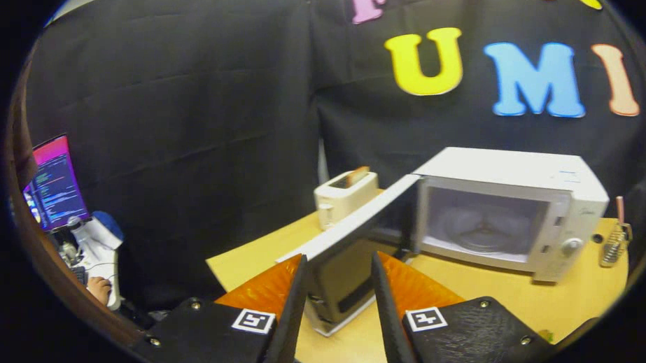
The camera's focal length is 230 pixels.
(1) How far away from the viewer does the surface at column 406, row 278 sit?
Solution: 4.3 inches.
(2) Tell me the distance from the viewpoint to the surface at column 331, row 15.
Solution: 34.1 inches.
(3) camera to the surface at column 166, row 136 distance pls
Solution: 29.2 inches.
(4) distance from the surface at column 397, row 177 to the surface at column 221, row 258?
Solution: 30.3 inches.
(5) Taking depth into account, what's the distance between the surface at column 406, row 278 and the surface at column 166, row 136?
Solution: 37.6 inches.
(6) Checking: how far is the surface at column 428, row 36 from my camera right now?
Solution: 24.6 inches.
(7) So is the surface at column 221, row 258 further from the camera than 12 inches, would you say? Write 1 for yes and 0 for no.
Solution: 1
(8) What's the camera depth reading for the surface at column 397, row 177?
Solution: 37.3 inches.
